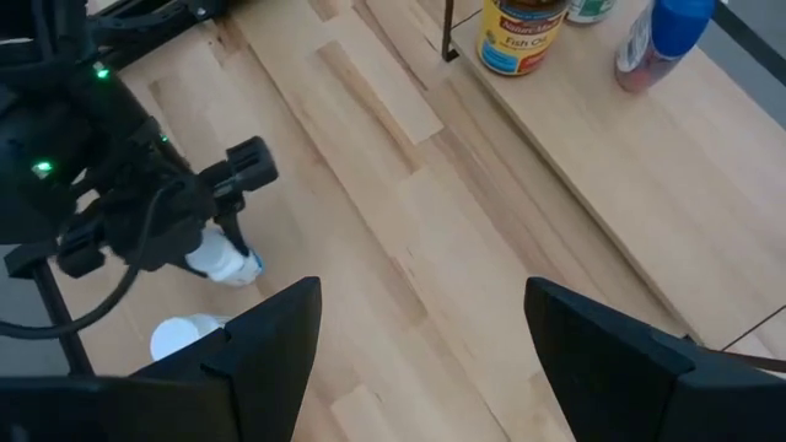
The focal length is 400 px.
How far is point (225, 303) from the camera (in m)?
0.43
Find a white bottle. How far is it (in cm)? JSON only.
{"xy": [233, 269], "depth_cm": 37.7}
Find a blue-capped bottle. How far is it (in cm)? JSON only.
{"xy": [669, 26], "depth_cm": 32.7}
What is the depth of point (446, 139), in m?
0.46
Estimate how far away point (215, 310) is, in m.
0.43
